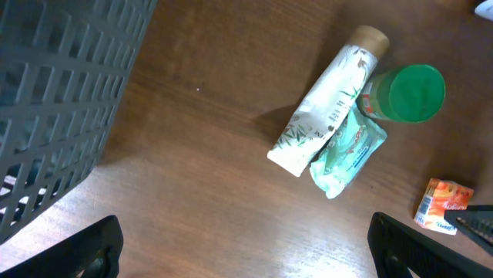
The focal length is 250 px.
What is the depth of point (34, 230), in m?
0.38
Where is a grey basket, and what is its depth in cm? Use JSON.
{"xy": [71, 41], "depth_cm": 17.8}
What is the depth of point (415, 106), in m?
0.28
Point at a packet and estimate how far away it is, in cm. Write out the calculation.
Location: (360, 136)
Endpoints: (318, 185), (370, 120)
Size in the image = sqrt((370 - 318)^2 + (185 - 120)^2) = 83 px
Actual size: about 11.8 cm
Depth = focal length * actual size / size in the image = 250 * 11.8 / 83 = 35.5 cm
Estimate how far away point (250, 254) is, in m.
0.39
